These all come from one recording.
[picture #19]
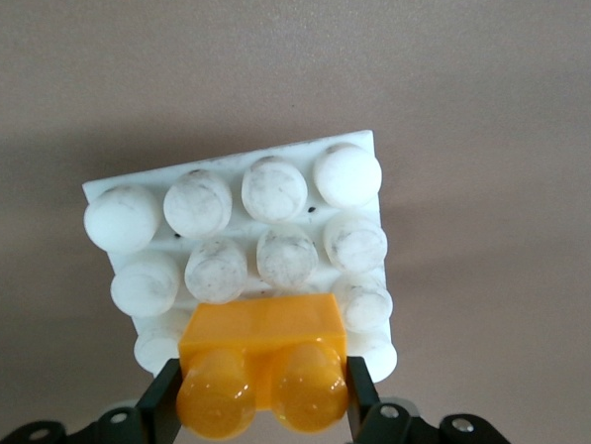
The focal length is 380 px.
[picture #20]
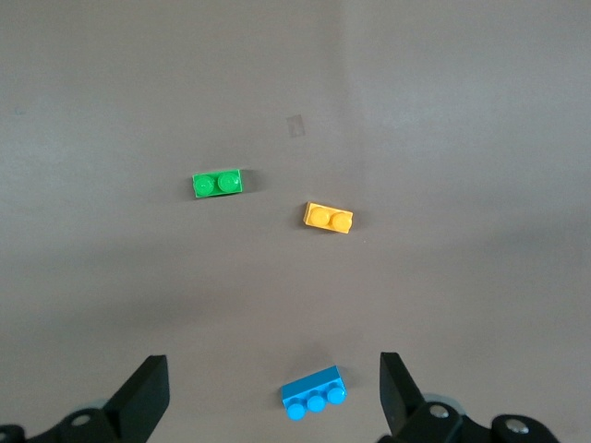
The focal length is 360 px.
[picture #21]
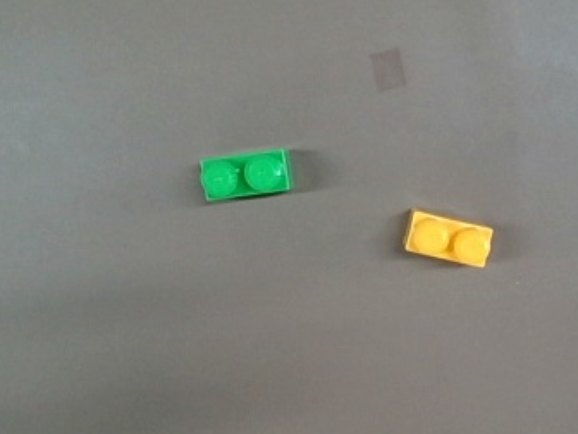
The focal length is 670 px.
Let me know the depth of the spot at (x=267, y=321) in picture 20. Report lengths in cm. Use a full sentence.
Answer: Relative to the camera, the spot at (x=267, y=321) in picture 20 sits at a depth of 55.0 centimeters.
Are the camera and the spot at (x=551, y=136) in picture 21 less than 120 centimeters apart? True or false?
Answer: True.
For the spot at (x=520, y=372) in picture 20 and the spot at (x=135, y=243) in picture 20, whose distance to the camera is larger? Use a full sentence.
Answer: For the spot at (x=520, y=372) in picture 20 versus the spot at (x=135, y=243) in picture 20, the deeper object is the spot at (x=520, y=372) in picture 20.
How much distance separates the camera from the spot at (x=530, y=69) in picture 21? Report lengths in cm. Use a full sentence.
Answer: The camera depth at the spot at (x=530, y=69) in picture 21 is 51.5 centimeters.
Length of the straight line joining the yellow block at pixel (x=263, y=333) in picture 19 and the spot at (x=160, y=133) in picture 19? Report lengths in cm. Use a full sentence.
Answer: Measured in 3D, the distance from the yellow block at pixel (x=263, y=333) in picture 19 to the spot at (x=160, y=133) in picture 19 is 9.3 centimeters.
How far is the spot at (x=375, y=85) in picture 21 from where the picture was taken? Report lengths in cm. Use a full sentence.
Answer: The range from the camera to the spot at (x=375, y=85) in picture 21 is 53.0 centimeters.
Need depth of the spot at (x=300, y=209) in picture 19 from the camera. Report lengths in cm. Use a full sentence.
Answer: The camera sees the spot at (x=300, y=209) in picture 19 at a depth of 15.4 centimeters.
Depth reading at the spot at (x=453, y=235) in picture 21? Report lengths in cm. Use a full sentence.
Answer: In camera coordinates, the spot at (x=453, y=235) in picture 21 has a depth of 49.4 centimeters.
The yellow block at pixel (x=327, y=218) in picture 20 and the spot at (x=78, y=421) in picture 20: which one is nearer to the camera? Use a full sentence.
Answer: Of the two, the yellow block at pixel (x=327, y=218) in picture 20 and the spot at (x=78, y=421) in picture 20, the one nearest the camera is the spot at (x=78, y=421) in picture 20.
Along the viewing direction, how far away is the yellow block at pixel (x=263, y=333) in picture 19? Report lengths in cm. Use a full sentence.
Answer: The depth of the yellow block at pixel (x=263, y=333) in picture 19 is 13.9 centimeters.
